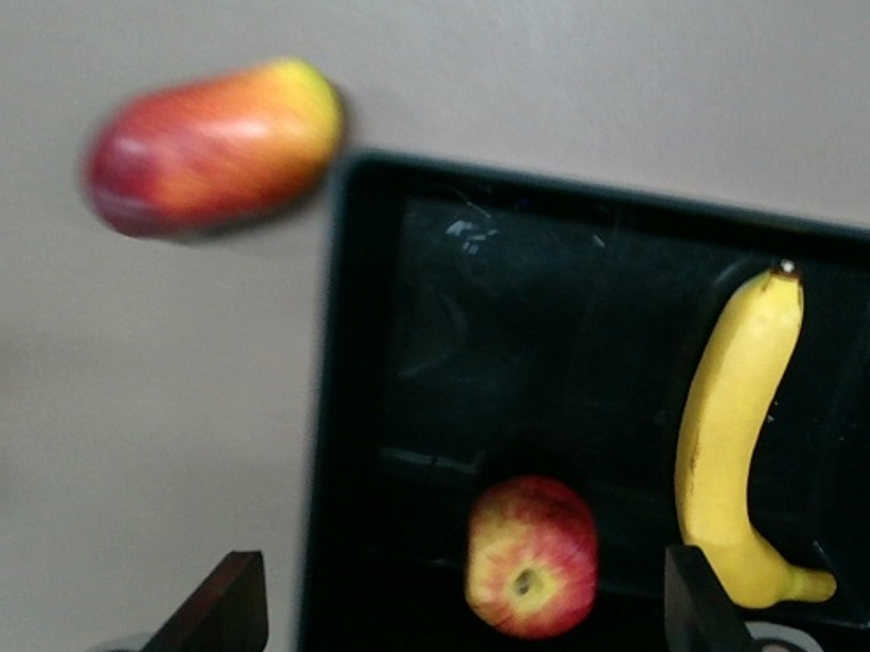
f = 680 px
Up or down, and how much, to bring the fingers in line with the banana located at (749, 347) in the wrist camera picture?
up by 2.9cm

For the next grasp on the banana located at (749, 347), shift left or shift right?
right

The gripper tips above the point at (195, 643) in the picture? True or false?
true

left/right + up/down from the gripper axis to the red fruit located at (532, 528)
right by 2.0cm, then down by 5.6cm

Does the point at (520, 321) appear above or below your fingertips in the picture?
above

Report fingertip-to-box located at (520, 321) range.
20.0cm

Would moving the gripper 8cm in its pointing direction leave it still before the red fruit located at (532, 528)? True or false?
true

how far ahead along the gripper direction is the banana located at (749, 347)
16.1cm

